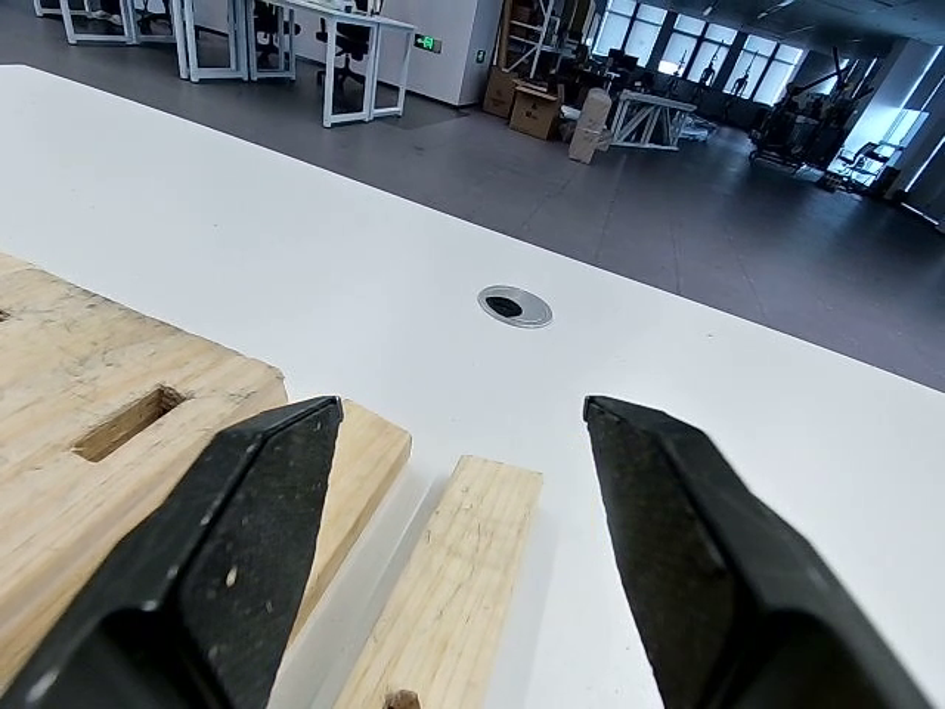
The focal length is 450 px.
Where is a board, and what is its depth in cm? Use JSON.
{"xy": [431, 646], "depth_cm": 12.9}
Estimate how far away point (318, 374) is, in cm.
24.5
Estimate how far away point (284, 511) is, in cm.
7.7
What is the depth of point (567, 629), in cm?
16.3
